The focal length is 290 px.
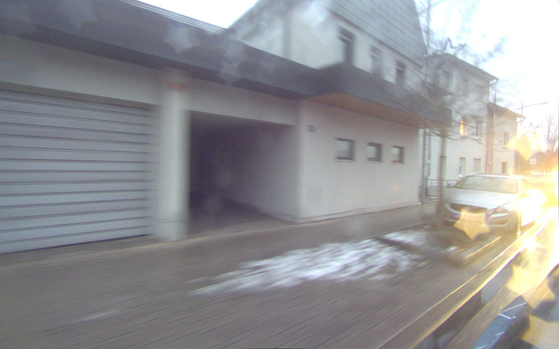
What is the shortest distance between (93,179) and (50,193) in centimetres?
61

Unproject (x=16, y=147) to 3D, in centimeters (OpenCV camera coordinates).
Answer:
(-383, -34, 427)

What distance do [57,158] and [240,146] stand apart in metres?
5.95

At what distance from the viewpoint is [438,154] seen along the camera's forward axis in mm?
17734

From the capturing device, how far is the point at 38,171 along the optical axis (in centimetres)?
442

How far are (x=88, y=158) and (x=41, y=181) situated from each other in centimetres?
71

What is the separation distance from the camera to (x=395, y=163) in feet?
34.8

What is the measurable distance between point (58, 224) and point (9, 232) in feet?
1.90

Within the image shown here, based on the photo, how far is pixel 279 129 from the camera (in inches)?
318

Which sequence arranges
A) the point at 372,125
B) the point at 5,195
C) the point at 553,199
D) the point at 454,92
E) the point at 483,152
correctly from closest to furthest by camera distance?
the point at 5,195
the point at 454,92
the point at 372,125
the point at 553,199
the point at 483,152

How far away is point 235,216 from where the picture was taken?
307 inches

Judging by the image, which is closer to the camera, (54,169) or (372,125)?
(54,169)

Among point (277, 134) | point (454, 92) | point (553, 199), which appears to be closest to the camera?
point (454, 92)

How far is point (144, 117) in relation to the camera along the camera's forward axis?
17.6 ft

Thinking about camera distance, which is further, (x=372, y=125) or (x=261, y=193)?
(x=372, y=125)

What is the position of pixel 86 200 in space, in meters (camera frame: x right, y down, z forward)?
(-3.18, 0.48, 4.84)

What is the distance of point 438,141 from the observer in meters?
17.7

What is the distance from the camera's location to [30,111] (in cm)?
434

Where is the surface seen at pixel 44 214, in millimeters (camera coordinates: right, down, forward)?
(-3597, 646, 4496)

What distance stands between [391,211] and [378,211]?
480 mm

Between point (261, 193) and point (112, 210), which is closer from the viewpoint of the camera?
point (112, 210)

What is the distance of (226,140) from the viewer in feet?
36.1

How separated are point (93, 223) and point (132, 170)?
1.07 metres
